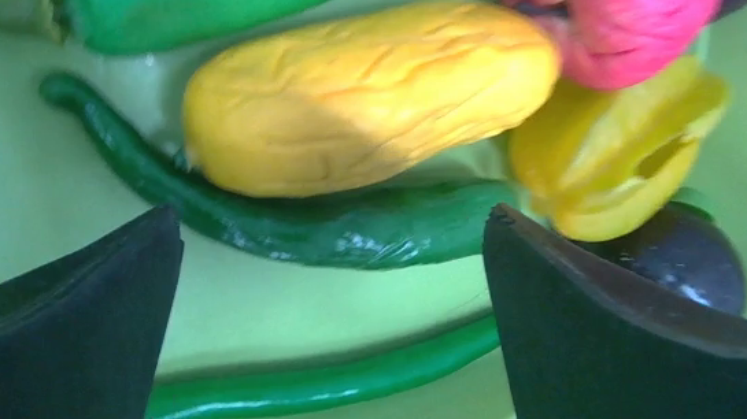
How much more forward travel do the fingers need to be level with the yellow vegetable at x=366, y=97 (inches)? Return JSON.
Answer: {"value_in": 1}
